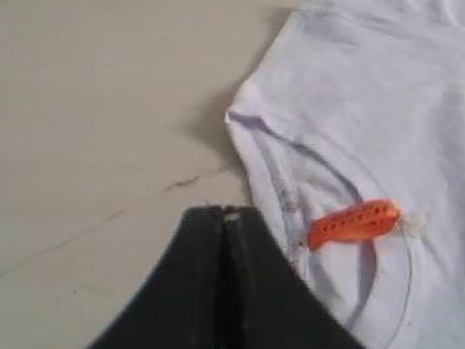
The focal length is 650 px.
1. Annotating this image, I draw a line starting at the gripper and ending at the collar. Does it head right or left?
right
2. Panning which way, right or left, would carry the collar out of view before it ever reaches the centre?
left
